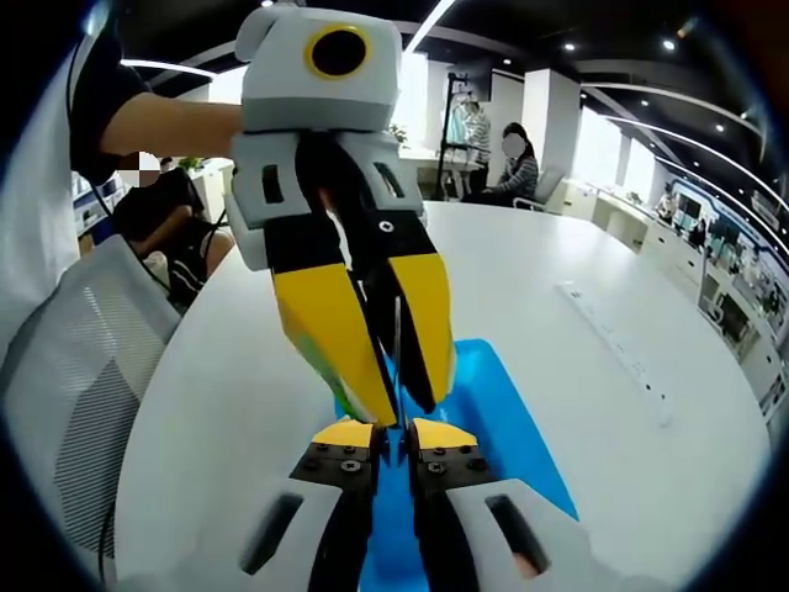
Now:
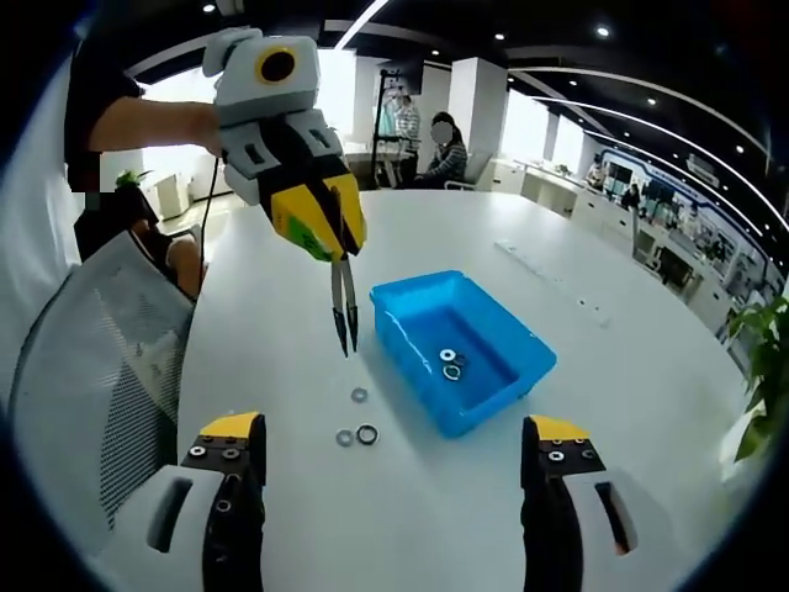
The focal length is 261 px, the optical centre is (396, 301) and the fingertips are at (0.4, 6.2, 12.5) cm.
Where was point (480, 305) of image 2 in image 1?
[501, 397]
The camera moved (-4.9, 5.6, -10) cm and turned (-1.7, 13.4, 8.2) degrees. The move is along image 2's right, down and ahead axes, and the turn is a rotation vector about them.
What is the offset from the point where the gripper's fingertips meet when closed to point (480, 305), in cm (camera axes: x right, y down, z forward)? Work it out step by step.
Match in image 1: (501, 397)
Lens distortion: too large to triangulate
Depth ≈ 28.8 cm
Right of the camera ≈ 9.5 cm
Down from the camera ≈ 0.4 cm
From the fingertips = (right, down, depth) - fingertips = (9.5, 0.4, 28.8) - (0.4, 6.2, 12.5) = (9.1, -5.8, 16.3) cm
If I closed now, would that point be between the fingertips? no
